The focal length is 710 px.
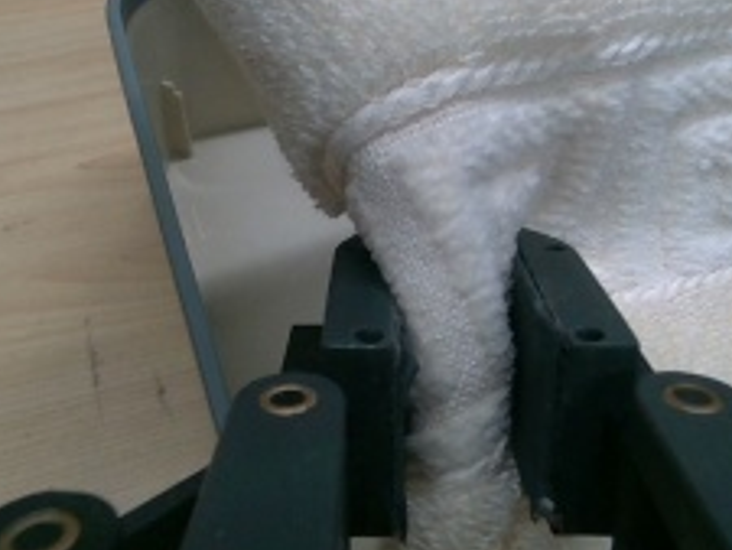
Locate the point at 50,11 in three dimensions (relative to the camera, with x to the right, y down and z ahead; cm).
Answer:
(-16.7, -14.0, 36.8)

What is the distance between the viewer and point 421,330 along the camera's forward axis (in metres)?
0.088

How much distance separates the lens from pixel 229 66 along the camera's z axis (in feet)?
0.975

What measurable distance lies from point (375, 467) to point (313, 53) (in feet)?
0.158

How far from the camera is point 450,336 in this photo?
0.088 metres

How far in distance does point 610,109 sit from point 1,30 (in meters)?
0.355

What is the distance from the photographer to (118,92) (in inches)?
13.30

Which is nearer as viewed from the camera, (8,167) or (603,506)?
(603,506)

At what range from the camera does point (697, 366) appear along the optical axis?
10.1 centimetres

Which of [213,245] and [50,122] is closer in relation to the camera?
[213,245]

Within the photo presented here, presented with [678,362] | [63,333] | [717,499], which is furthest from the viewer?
[63,333]

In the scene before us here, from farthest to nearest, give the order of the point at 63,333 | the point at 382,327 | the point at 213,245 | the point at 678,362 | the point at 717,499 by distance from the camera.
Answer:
the point at 213,245, the point at 63,333, the point at 678,362, the point at 382,327, the point at 717,499

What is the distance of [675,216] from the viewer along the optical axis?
0.106m

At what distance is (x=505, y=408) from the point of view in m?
0.090

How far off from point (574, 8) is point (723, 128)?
0.105 feet

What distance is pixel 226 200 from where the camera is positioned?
0.301m

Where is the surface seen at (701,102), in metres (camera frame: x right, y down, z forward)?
(0.049, -0.025, 0.102)

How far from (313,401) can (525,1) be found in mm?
57

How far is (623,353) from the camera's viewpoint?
0.074 metres

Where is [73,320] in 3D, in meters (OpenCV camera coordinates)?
(-0.109, 0.017, 0.264)

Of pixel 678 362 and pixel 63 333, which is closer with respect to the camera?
pixel 678 362

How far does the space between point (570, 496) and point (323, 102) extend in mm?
54
